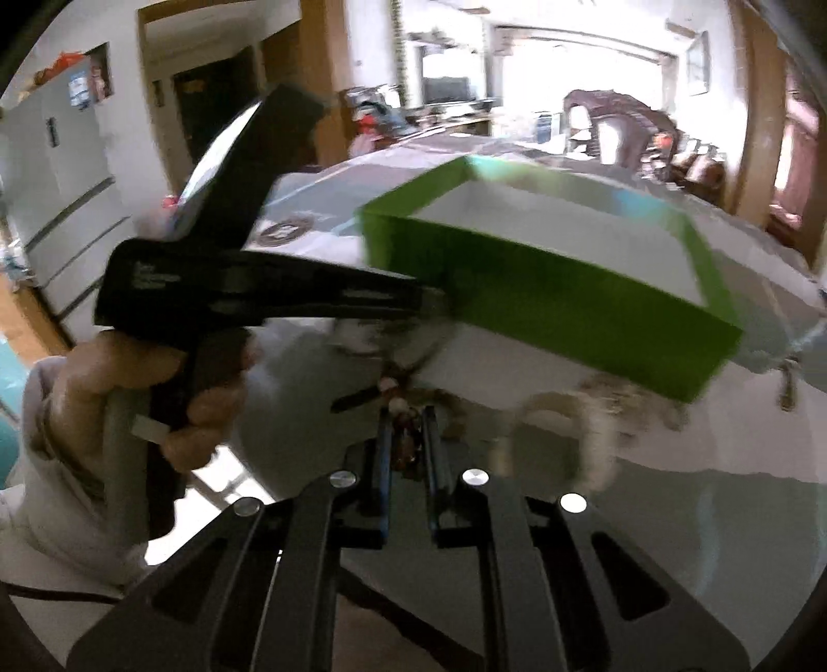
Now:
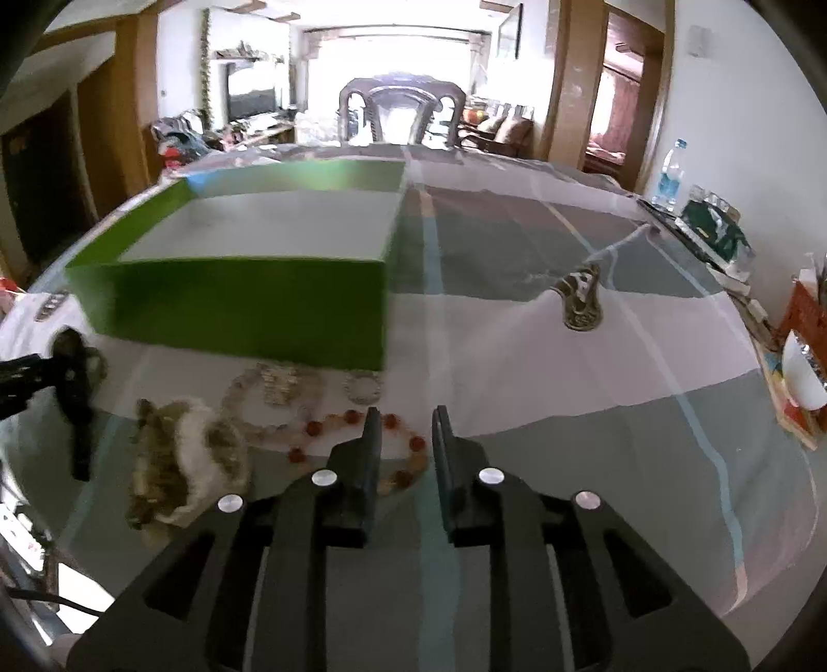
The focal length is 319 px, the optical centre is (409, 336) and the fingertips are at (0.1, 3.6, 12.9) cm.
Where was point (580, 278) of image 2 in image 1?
[789, 364]
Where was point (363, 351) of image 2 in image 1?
[686, 387]
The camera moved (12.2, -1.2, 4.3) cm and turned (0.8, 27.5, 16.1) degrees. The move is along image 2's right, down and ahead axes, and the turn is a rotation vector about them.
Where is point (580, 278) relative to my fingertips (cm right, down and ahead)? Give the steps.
In image 1: (789, 364)
Lens distortion: too large to triangulate
Depth ≈ 23.9 cm
Right of the camera ≈ 14.4 cm
Down from the camera ≈ -4.8 cm
From the fingertips = (right, down, depth) − fingertips = (14.4, -4.8, 23.9) − (0.1, 3.6, 12.9) = (14.3, -8.4, 11.0) cm
Would closing now pinch that exact spot? no
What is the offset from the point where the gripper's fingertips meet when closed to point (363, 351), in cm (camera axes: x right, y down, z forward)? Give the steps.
In image 1: (686, 387)
Lens distortion: too large to triangulate
Depth ≈ 17.7 cm
Right of the camera = (x − centre x) × depth / focal length = (363 − 409) × 17.7 / 319 = -2.6 cm
Down from the camera = (y − centre y) × depth / focal length = (351 − 336) × 17.7 / 319 = 0.8 cm
From the fingertips = (right, down, depth) − fingertips = (-2.6, 0.8, 17.7) − (0.1, 3.6, 12.9) = (-2.7, -2.8, 4.8) cm
Would closing now pinch that exact spot? no
